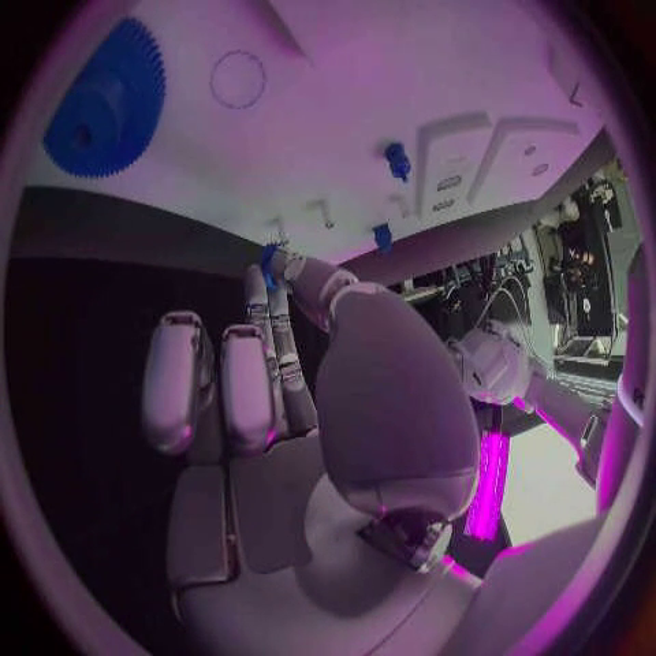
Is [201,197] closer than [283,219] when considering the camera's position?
Yes

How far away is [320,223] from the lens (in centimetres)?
17.5

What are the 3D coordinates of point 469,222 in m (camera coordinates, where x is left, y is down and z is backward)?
(-0.236, -0.138, -0.224)

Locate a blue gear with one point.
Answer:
(108, 103)

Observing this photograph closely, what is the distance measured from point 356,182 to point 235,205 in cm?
9.4

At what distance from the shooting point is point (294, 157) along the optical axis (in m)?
0.095

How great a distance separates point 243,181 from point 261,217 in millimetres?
43

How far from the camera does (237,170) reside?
8.9cm

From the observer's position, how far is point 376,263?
357 mm

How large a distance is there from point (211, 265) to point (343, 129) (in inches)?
7.36

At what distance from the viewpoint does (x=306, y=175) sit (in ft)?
0.366

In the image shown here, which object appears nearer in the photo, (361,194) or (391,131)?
(391,131)

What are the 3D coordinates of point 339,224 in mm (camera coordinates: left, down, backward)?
(-17, -88, -185)

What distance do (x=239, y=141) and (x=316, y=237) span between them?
132 millimetres

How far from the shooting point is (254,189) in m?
0.109

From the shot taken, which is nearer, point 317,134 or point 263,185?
point 317,134

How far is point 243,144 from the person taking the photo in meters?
0.075

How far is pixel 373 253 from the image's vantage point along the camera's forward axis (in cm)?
30.2
